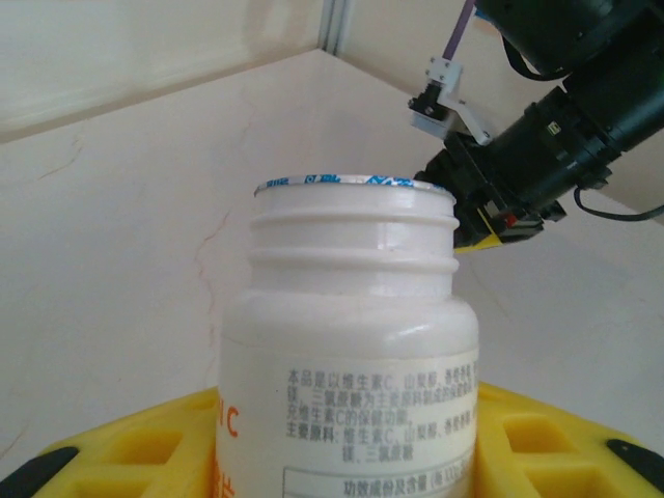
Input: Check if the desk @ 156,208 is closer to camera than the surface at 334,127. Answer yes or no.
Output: yes
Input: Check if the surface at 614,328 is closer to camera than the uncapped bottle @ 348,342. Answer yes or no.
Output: no
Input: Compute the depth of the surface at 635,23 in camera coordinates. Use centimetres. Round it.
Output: about 20 centimetres
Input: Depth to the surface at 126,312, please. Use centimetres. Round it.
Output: about 30 centimetres
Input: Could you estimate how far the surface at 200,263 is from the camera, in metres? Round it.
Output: about 0.35 metres
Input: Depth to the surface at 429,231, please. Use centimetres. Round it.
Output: about 6 centimetres
